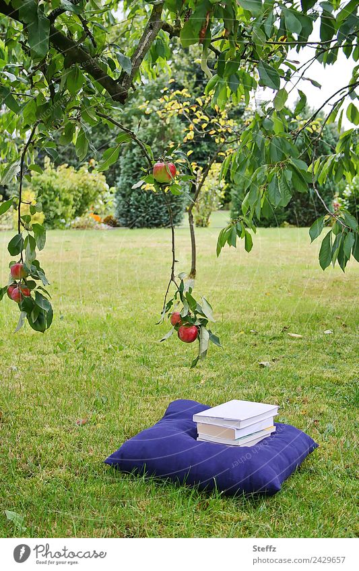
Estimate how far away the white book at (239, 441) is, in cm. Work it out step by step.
Opposite edges: (196, 440), (275, 431)
Real span ≈ 27.8 cm
Span in the image = √((275 − 196)² + (440 − 431)²) = 80 px
Focal length ≈ 570 px
Depth = focal length × real span ÷ span in the image = 570 × 27.8 ÷ 80 = 198.1 cm
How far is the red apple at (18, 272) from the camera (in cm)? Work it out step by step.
Opposite edges: (10, 273), (27, 273)
Real span ≈ 4.9 cm
Span in the image = 27 − 10 = 17 px
Depth = focal length × real span ÷ span in the image = 570 × 4.9 ÷ 17 = 164.3 cm
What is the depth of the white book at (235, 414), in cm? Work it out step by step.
Opposite edges: (193, 420), (278, 407)
Real span ≈ 30.7 cm
Span in the image = √((278 − 193)² + (420 − 407)²) = 86 px
Depth = focal length × real span ÷ span in the image = 570 × 30.7 ÷ 86 = 203.5 cm
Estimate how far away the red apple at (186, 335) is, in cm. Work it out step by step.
Opposite edges: (177, 333), (198, 333)
Real span ≈ 5.6 cm
Span in the image = 198 − 177 = 21 px
Depth = focal length × real span ÷ span in the image = 570 × 5.6 ÷ 21 = 152.0 cm
